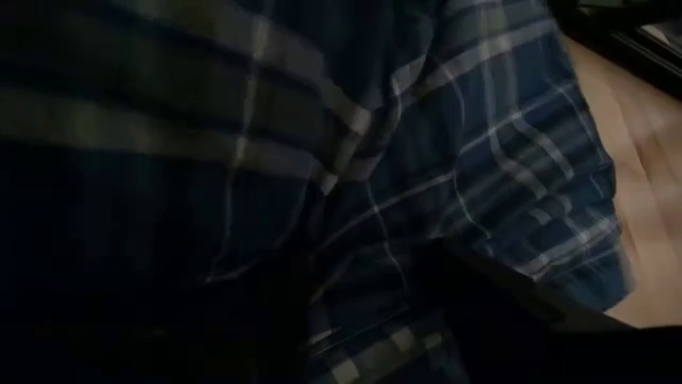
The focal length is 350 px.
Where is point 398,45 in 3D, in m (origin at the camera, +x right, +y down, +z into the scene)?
(0.016, -0.044, 0.102)

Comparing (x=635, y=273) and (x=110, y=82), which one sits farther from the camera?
(x=635, y=273)

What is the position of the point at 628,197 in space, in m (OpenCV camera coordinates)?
(0.193, 0.002, 0.231)

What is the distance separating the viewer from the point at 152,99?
7.0cm

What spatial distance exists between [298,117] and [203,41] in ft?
0.088

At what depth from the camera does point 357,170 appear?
101 millimetres

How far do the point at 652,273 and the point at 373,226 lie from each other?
20.8 cm

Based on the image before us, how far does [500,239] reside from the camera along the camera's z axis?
0.122m

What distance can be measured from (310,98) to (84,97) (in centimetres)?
4.7

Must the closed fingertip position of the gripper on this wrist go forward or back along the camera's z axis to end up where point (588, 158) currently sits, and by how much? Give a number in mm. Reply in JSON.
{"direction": "forward", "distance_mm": 30}

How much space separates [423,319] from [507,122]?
7.8cm

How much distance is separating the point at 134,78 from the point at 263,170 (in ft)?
0.105

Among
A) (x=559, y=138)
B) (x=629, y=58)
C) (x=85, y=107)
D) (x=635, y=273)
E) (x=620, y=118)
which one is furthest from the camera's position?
(x=629, y=58)

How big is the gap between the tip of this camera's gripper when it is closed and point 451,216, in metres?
0.029

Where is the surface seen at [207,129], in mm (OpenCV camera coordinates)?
(-30, -14, 76)

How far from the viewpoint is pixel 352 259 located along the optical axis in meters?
0.100

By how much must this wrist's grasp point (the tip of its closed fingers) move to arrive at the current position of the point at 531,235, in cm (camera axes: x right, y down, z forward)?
(5.9, -0.4, 1.7)

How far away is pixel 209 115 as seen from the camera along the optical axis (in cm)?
7.6

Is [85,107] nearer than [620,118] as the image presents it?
Yes

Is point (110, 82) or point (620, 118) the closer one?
point (110, 82)

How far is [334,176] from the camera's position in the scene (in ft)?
0.314

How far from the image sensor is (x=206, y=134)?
2.99 inches

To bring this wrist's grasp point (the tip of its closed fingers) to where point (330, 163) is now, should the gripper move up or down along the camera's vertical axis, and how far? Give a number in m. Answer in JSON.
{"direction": "up", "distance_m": 0.028}

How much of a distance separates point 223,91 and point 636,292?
23.5 cm

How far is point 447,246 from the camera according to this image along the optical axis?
9.9cm

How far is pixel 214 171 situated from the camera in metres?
0.077

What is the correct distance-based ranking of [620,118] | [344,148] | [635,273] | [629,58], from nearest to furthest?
[344,148], [635,273], [620,118], [629,58]
